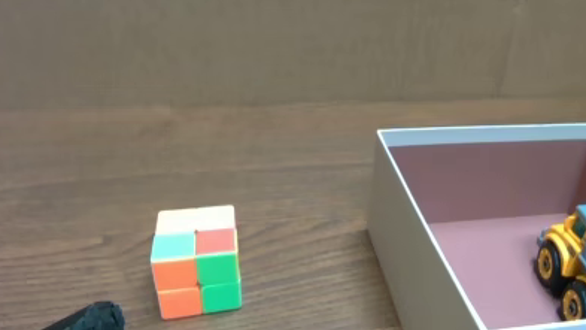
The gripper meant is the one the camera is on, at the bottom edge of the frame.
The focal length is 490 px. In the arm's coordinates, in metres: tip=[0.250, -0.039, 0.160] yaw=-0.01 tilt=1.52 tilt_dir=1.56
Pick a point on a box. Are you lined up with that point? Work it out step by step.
Box: pixel (477, 184)
Going straight down, the gripper lands: below the picture
Offset right in the picture ≈ 0.105 m
Offset up in the picture ≈ 0.275 m
Picture right, in the arm's axes = (cos(yaw), sin(yaw)) = (cos(-0.01), sin(-0.01)) = (1.000, -0.010)
Picture up, in the arm's axes = (-sin(yaw), cos(yaw)) = (0.010, 1.000)
Move = offset right × picture right + offset up × picture up = 0.105 × (1.000, -0.010) + 0.275 × (0.010, 1.000) = (0.108, 0.274) m
Target = tip + move = (0.250, -0.039) + (0.108, 0.274) = (0.358, 0.235) m
Length of the move = √(0.108² + 0.274²) = 0.295 m
Lined up (within 0.02 m)? 0.295 ≥ 0.02, so no
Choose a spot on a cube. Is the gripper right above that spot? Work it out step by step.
Cube: pixel (193, 260)
Going straight down, the gripper lands: below the picture
Offset right in the picture ≈ -0.091 m
Offset up in the picture ≈ 0.151 m
Picture right, in the arm's axes = (cos(yaw), sin(yaw)) = (cos(-0.01), sin(-0.01)) = (1.000, -0.010)
Picture up, in the arm's axes = (-sin(yaw), cos(yaw)) = (0.010, 1.000)
Move = offset right × picture right + offset up × picture up = -0.091 × (1.000, -0.010) + 0.151 × (0.010, 1.000) = (-0.089, 0.152) m
Target = tip + move = (0.250, -0.039) + (-0.089, 0.152) = (0.161, 0.113) m
Length of the move = √((-0.089)² + 0.152²) = 0.176 m
Lined up (within 0.02 m)? 0.176 ≥ 0.02, so no
